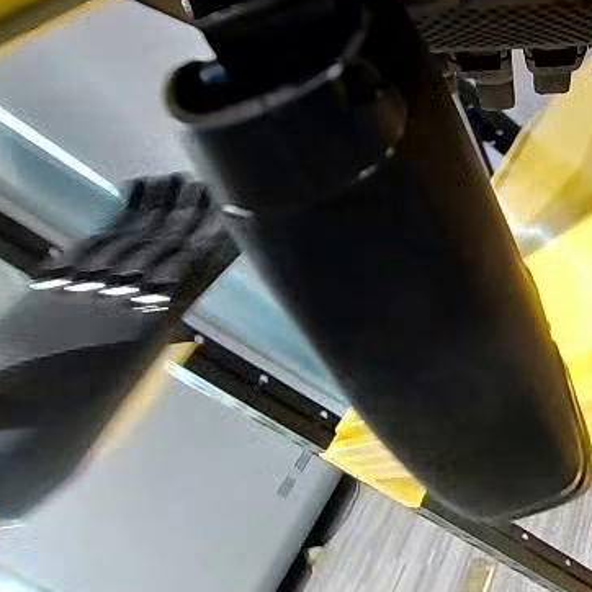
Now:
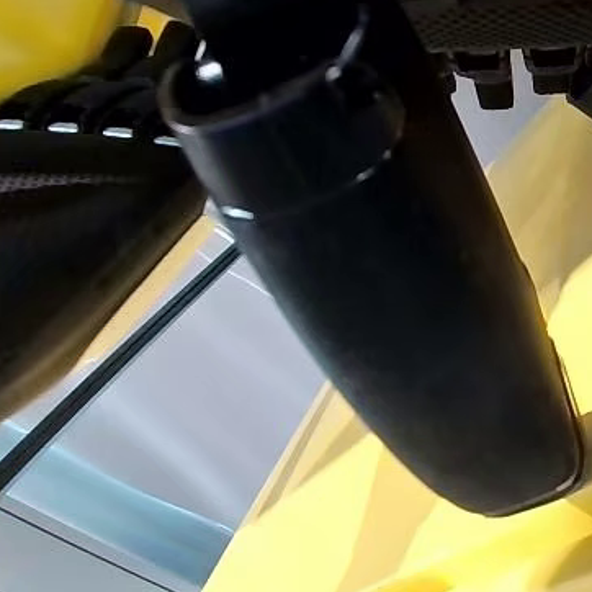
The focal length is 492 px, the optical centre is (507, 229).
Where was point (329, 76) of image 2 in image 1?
on the gripper
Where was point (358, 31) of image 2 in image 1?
on the gripper
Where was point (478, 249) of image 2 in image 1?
on the gripper
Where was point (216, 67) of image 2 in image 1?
on the gripper
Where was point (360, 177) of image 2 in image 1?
on the gripper
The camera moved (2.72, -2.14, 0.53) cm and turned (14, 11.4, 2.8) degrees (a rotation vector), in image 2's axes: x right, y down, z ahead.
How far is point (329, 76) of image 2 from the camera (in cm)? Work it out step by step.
Same point in image 1: it moves with the camera, so can't triangulate
Depth: about 4.8 cm
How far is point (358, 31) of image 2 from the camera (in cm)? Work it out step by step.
Same point in image 1: it moves with the camera, so can't triangulate
Depth: about 4.9 cm
